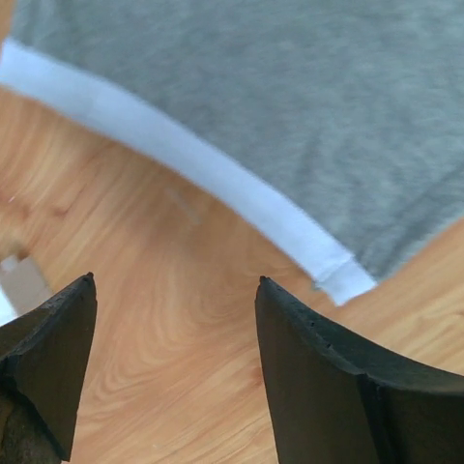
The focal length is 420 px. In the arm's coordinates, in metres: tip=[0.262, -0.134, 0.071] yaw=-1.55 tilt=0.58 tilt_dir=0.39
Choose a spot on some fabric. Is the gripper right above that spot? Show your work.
Fabric: at (378, 108)
Where the gripper would land: (204, 229)
Offset right in the picture ≈ 0.068 m
Offset up in the picture ≈ 0.060 m
Picture right, in the arm's axes = (cos(yaw), sin(yaw)) = (cos(-1.55), sin(-1.55)) = (0.021, -1.000)
Picture up, in the arm's axes = (-sin(yaw), cos(yaw)) = (1.000, 0.021)
Move = offset right × picture right + offset up × picture up = 0.068 × (0.021, -1.000) + 0.060 × (1.000, 0.021) = (0.061, -0.067) m
New position = tip + move = (0.262, -0.134) + (0.061, -0.067) = (0.323, -0.201) m
Distance to move = √(0.061² + (-0.067)²) = 0.091 m
Lined up (within 0.02 m)? 0.091 ≥ 0.02, so no
